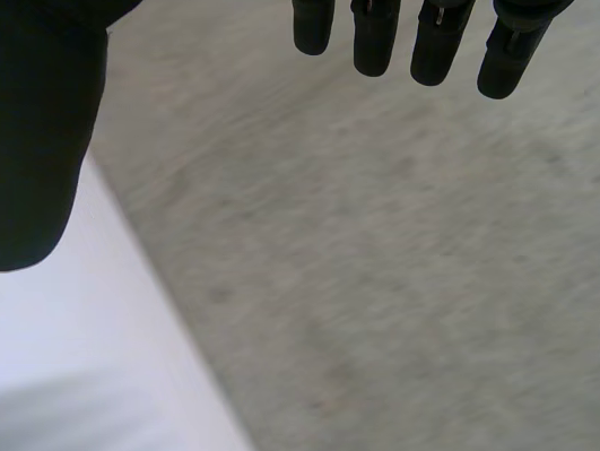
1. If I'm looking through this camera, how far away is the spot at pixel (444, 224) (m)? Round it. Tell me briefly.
Around 0.62 meters.
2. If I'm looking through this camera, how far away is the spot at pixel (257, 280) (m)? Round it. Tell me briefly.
Around 0.64 meters.
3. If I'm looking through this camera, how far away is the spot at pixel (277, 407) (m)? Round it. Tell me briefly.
Around 0.61 meters.
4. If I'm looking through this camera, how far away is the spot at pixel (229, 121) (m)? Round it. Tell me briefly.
Around 0.70 meters.
